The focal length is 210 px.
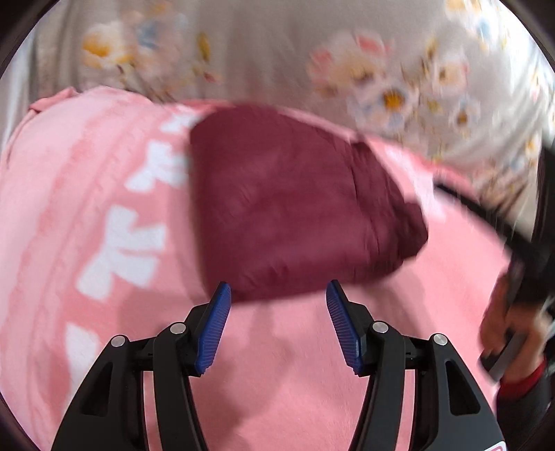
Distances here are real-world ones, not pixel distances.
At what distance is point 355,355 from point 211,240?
14.2 cm

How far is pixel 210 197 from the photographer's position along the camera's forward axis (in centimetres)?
19.2

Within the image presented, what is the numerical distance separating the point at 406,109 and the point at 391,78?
12.5 cm

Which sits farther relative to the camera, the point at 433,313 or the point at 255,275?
the point at 433,313

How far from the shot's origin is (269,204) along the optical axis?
194 mm

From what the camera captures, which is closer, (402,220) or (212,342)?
(212,342)

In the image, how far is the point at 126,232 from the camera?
0.199 m

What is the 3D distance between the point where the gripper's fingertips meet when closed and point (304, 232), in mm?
70

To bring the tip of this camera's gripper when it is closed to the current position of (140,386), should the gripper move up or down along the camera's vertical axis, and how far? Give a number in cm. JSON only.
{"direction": "down", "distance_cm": 2.2}

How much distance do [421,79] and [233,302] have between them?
0.636 metres

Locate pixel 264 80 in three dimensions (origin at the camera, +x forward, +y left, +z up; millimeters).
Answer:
(382, 30, 330)

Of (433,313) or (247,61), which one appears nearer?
(433,313)

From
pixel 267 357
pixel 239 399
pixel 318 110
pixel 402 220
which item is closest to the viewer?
pixel 239 399

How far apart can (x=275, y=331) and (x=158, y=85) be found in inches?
21.28

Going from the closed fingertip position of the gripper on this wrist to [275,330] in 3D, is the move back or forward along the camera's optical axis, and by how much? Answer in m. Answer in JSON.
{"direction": "forward", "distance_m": 0.052}

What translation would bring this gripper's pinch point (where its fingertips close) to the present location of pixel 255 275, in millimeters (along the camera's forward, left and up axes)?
(34, 17, 1)

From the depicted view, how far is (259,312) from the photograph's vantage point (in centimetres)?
19.1

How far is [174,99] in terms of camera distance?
398mm

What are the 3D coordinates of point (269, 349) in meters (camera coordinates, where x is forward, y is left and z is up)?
(0.169, 0.009, -0.103)

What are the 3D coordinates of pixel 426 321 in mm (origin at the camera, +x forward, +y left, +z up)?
(225, -203, -122)

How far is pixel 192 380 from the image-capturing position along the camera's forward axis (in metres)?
0.134

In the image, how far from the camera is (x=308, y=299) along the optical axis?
21.2cm

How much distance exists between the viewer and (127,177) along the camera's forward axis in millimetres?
244

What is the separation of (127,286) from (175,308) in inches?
2.16

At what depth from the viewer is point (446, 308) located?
0.246 meters

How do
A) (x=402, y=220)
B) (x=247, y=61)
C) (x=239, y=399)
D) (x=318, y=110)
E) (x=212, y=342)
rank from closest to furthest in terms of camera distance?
(x=212, y=342), (x=239, y=399), (x=402, y=220), (x=247, y=61), (x=318, y=110)

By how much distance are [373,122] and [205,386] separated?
66.0 centimetres
